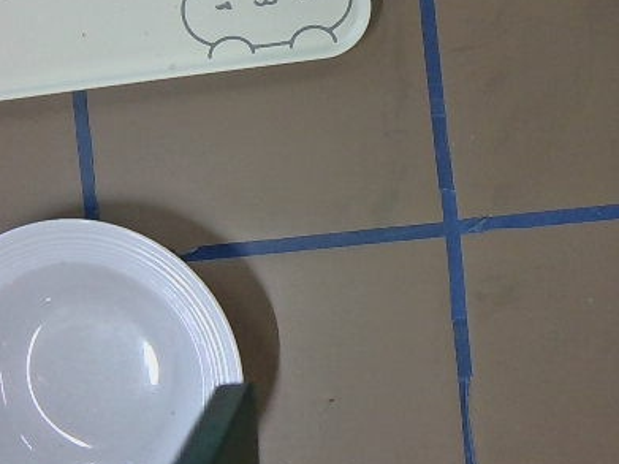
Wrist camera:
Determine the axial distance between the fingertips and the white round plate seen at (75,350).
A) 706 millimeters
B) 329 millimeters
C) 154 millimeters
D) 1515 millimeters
B) 329 millimeters
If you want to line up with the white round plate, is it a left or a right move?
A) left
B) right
A) left
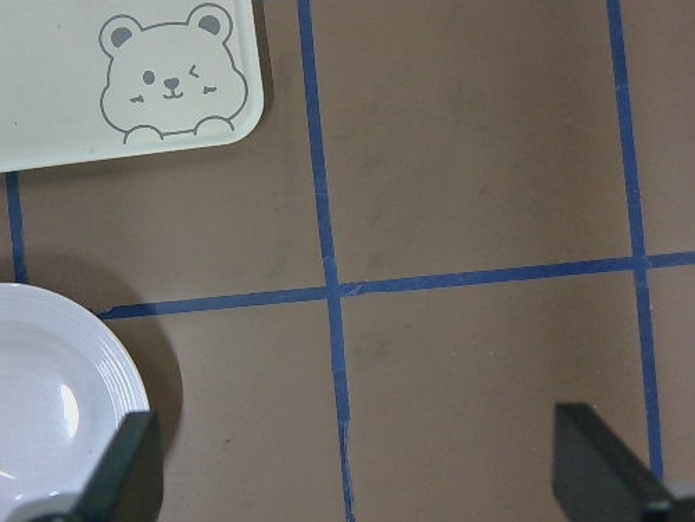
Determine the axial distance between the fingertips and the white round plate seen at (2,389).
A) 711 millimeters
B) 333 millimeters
B) 333 millimeters
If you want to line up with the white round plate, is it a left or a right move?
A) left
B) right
A) left
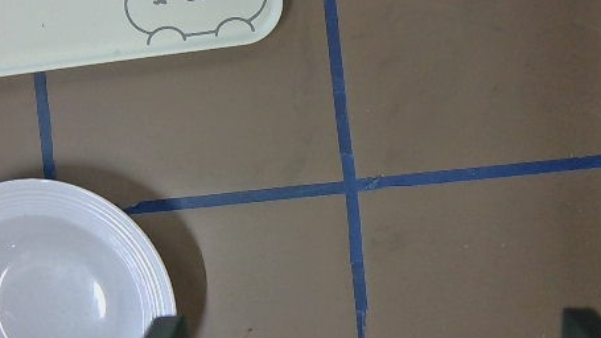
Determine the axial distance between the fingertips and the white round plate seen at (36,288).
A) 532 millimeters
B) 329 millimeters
B) 329 millimeters
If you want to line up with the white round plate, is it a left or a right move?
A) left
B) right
A) left
